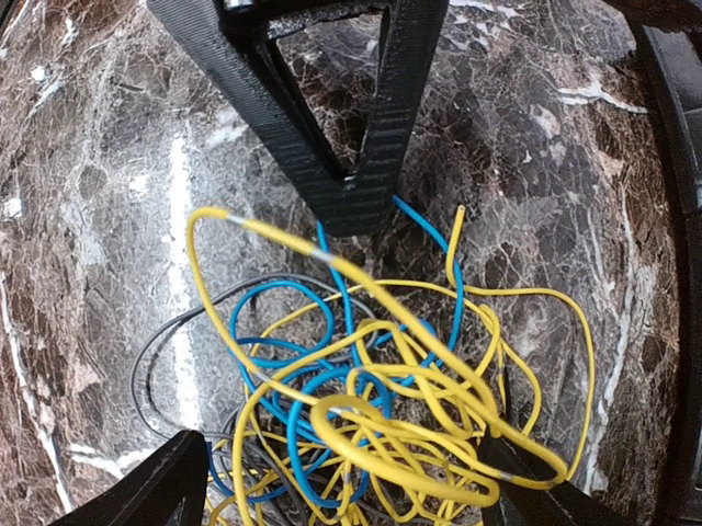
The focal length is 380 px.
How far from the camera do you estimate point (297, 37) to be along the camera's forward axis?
0.146 m

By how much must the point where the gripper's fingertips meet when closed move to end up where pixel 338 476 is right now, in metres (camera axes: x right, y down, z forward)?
(-0.001, 0.022, 0.024)

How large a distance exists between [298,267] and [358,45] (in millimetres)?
100

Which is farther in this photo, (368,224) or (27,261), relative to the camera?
(27,261)

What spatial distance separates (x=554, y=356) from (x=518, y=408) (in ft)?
0.078

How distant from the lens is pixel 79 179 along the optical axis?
14.0 cm

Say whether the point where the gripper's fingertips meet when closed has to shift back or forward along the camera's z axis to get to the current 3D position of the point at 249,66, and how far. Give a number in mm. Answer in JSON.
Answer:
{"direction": "back", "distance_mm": 23}

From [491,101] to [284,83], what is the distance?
0.317 feet

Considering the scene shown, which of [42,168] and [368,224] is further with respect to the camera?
[42,168]

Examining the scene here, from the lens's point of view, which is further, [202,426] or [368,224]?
[202,426]

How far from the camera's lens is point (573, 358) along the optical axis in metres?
0.123

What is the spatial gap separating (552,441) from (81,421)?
192mm

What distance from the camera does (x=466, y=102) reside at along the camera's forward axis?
139 millimetres

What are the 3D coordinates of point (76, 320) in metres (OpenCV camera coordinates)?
(-0.112, 0.024, 0.131)

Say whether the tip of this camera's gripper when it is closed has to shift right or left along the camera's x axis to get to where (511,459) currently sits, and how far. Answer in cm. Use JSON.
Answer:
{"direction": "right", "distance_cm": 3.9}

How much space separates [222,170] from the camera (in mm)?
138

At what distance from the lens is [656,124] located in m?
0.136

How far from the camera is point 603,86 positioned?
14.0cm

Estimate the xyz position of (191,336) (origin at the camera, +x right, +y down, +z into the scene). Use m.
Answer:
(-0.055, 0.027, 0.129)

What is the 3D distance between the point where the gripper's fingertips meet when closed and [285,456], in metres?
0.038

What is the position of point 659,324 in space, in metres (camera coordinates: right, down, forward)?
(0.140, 0.027, 0.123)

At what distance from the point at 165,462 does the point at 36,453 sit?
123mm

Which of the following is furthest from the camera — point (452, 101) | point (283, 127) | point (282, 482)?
point (452, 101)

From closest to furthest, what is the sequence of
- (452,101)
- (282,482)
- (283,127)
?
(283,127), (282,482), (452,101)

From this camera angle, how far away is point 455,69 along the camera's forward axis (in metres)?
0.142

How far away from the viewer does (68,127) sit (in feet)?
0.476
